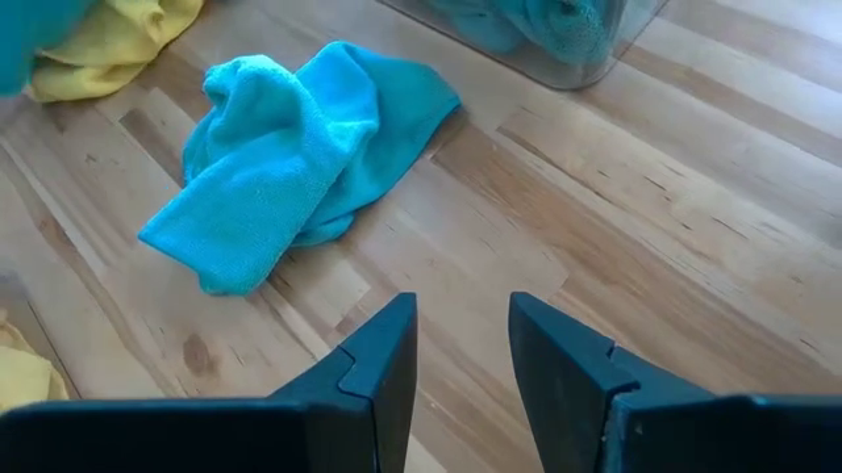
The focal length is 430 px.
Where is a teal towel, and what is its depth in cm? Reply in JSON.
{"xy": [308, 139], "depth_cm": 25.2}
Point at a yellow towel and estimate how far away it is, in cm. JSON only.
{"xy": [126, 28], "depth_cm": 36.7}
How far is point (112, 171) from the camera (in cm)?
34.9
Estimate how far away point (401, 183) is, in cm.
29.1
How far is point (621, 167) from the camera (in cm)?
26.3
